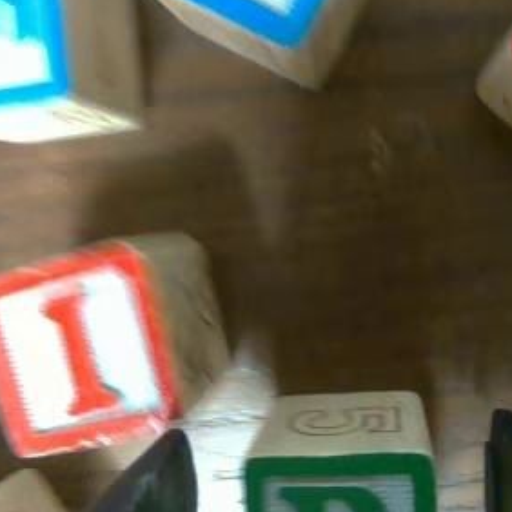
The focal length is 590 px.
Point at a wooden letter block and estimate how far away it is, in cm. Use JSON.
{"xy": [338, 471], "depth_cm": 8.9}
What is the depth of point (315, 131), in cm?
11.6
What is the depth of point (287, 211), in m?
0.118
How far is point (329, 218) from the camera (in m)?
0.117
